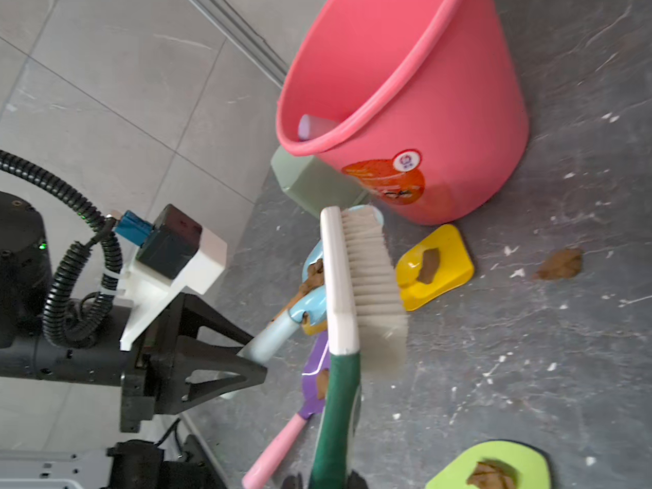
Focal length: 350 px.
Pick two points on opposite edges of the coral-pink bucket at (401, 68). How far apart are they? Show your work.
Physical size ≈ 24.3 cm
Edge pixels: (312, 26), (525, 145)
Size in the image = √((525 - 312)² + (145 - 26)²) = 244 px
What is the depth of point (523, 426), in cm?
26.5
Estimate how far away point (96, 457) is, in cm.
44.4
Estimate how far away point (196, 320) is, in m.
0.28
